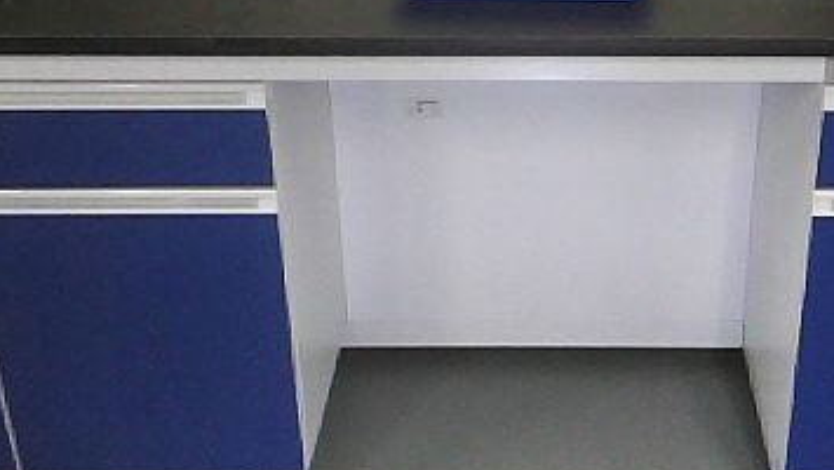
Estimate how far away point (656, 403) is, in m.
1.883
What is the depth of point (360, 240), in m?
1.862
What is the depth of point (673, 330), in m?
1.932
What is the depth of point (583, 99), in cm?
175.6
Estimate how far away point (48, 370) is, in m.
1.570
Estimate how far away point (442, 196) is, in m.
1.831
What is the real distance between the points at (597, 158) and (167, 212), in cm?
65.4
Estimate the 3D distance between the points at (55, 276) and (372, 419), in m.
0.586
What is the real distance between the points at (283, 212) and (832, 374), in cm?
75.6
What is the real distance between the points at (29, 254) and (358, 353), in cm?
63.4
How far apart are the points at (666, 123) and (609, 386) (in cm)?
49.0
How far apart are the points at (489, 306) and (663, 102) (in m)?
0.471
